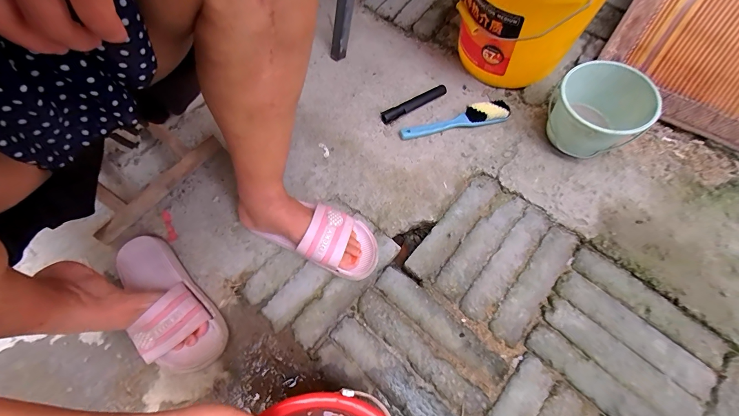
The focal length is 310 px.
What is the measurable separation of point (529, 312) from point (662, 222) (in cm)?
30.6

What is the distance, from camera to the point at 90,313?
37.1 cm

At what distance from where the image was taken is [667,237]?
542mm

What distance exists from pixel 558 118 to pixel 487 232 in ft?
0.81

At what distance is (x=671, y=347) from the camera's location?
48.0 centimetres

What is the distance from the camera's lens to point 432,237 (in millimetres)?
550

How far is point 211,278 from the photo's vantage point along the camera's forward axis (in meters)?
0.52

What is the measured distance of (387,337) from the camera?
0.48 metres

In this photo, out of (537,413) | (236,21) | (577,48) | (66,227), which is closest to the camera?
(236,21)

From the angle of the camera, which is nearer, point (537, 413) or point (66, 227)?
point (537, 413)

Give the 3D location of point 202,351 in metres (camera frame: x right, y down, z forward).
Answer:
(-0.241, 0.207, 0.448)

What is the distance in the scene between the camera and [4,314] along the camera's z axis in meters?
0.27

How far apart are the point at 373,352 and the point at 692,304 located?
517mm

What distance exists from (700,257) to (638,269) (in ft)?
0.37

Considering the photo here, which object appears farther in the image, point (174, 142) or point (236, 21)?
point (174, 142)

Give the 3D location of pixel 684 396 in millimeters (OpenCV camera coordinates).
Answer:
(463, 276, 457)

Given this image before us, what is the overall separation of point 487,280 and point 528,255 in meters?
0.09

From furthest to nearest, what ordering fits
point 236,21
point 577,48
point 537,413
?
point 577,48, point 537,413, point 236,21

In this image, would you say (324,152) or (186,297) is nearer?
(186,297)

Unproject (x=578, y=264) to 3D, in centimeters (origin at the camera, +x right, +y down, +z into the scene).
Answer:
(36.0, 9.6, 53.6)

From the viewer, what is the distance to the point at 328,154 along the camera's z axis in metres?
0.60

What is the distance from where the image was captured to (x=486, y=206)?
575 millimetres

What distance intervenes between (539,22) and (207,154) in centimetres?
62.5
